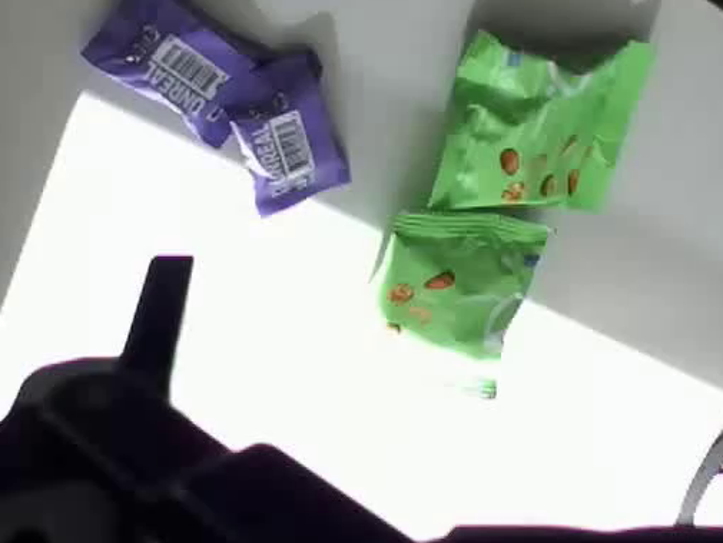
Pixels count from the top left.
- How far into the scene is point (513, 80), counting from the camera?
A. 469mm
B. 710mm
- A
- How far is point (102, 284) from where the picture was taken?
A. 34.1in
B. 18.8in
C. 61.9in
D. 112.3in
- B
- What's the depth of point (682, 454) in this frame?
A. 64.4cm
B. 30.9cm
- A
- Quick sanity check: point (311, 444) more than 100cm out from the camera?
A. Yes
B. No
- B
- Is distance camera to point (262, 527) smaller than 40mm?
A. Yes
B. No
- B
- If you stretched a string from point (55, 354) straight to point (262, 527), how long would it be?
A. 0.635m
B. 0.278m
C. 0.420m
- C
